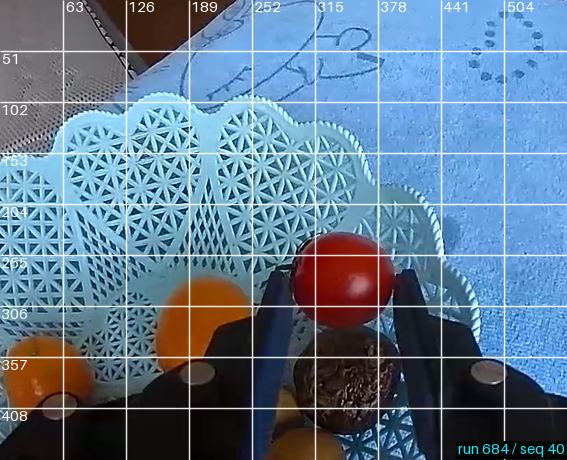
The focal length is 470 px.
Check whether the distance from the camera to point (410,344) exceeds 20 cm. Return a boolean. false
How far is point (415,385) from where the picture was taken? ~8.6 cm
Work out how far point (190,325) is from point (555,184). ~18.9 cm
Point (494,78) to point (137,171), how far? ~22.0 cm
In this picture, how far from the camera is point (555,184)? ~21.2 cm
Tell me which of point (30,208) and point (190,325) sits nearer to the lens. point (190,325)
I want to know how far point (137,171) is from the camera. ~20.9 cm
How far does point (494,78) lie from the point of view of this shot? ~26.3 cm
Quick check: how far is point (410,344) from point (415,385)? ~1.2 cm
